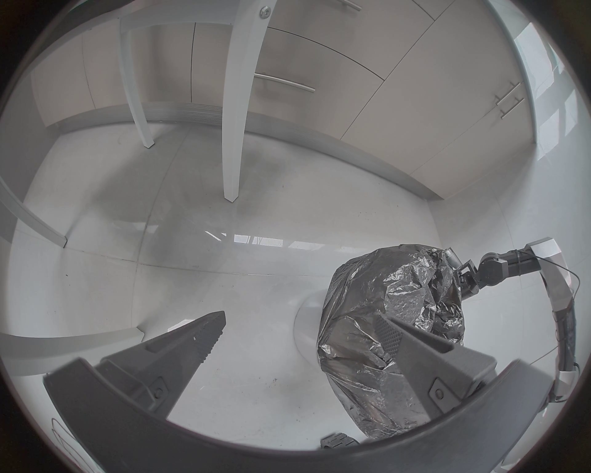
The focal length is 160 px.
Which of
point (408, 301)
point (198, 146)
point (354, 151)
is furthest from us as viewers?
point (354, 151)

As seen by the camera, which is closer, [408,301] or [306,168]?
[408,301]

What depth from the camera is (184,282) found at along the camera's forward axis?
0.894 ft

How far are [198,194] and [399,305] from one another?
42.6 centimetres

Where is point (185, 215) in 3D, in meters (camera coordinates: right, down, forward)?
(-0.251, -0.047, 0.317)

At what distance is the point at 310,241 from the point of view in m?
0.412

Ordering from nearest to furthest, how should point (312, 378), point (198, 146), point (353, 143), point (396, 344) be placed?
point (396, 344)
point (312, 378)
point (198, 146)
point (353, 143)

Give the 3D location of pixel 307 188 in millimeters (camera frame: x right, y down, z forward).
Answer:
(36, -144, 474)

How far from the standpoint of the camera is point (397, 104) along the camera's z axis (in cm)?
31.3

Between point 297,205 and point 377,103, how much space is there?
1.215 ft

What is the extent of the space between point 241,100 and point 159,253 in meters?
0.321

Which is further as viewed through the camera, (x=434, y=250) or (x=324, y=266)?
(x=324, y=266)

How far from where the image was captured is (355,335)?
0.353ft

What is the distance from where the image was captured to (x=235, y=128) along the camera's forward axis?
193 mm

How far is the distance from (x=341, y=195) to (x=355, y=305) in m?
0.455

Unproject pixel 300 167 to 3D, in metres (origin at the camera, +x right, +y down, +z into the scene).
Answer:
(0.017, -0.227, 0.500)

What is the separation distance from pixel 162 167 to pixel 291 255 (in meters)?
0.421

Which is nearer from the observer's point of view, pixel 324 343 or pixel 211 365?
pixel 324 343

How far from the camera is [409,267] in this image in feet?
0.373

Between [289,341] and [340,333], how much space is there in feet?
0.808

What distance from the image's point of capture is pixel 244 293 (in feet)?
1.017

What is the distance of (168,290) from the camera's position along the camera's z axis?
0.835 ft

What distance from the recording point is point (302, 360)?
29.8cm
